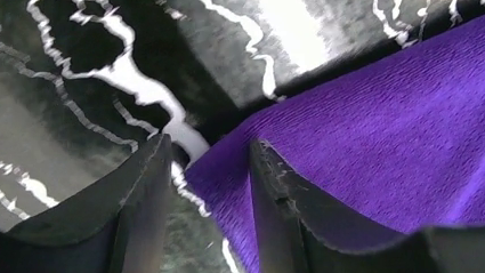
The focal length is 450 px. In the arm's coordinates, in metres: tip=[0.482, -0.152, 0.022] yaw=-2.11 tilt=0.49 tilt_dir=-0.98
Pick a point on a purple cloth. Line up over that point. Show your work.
Purple cloth: pixel (455, 130)
Spot straight below the gripper: (204, 136)
Offset right in the image ≈ 0.091 m
Offset up in the image ≈ 0.000 m
Image right, in the arm's axes = (cos(yaw), sin(yaw)) = (cos(-2.11), sin(-2.11)) = (-0.513, -0.858)
Image up, in the arm's axes = (-sin(yaw), cos(yaw)) = (0.858, -0.513)
Move = offset right × image right + offset up × image up = 0.091 × (-0.513, -0.858) + 0.000 × (0.858, -0.513) = (-0.047, -0.078) m
Goal = tip + move = (0.482, -0.152) + (-0.047, -0.078) = (0.435, -0.230) m
Length of the move = √((-0.047)² + (-0.078)²) = 0.091 m
Lined up already (within 0.02 m)? 0.091 ≥ 0.02, so no
